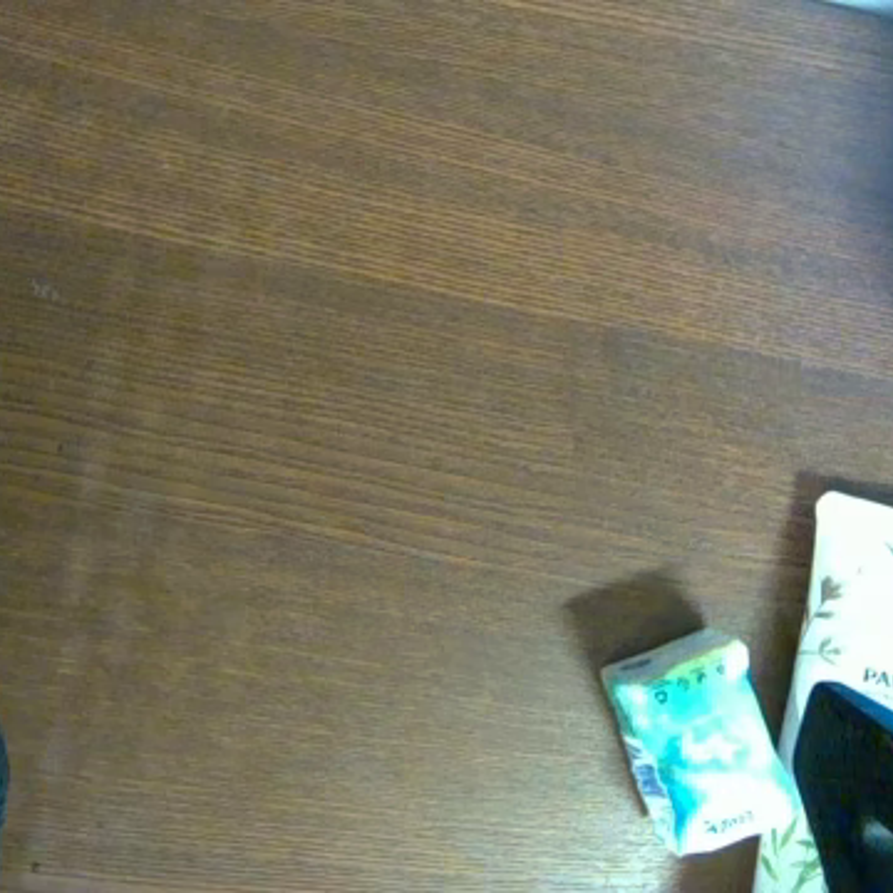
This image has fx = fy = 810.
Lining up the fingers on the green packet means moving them 11.5 centimeters right and 17.1 centimeters down.
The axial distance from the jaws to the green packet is 14.2 centimeters.
